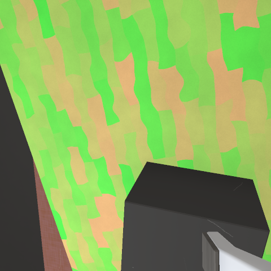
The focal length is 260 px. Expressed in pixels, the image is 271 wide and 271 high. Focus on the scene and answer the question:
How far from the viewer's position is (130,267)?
0.719 ft

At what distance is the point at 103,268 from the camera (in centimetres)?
33.7

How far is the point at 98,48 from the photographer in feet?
0.816

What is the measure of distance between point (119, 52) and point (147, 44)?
2.8cm

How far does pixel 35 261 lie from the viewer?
1.463m

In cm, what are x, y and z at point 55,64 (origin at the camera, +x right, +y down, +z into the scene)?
(-8.2, -7.3, 26.6)

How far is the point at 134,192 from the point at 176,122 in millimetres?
83

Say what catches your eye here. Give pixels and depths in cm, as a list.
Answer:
- box (185, 212): 19.0 cm

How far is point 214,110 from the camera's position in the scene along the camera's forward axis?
237 mm

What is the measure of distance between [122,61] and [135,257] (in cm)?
17.6

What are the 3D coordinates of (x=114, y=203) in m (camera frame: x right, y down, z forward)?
(-0.024, 0.080, 0.300)

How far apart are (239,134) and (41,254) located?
4.931 ft

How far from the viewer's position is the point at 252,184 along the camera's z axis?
0.237 m

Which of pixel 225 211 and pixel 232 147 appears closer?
pixel 225 211

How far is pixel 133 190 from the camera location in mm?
214

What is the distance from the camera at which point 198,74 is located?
0.231 metres
